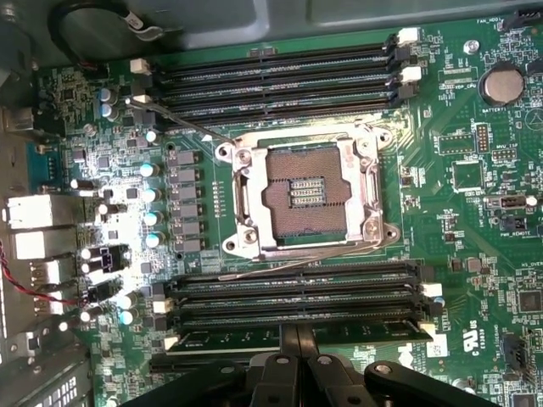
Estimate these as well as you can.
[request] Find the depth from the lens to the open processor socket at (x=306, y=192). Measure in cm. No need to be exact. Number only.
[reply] 20
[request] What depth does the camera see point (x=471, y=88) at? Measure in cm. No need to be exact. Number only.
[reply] 19
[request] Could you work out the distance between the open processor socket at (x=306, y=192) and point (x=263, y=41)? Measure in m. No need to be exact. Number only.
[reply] 0.09
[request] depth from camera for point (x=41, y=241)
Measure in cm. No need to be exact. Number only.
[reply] 18
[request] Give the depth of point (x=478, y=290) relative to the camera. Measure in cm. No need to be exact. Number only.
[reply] 19
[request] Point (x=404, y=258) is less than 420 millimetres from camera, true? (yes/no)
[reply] yes
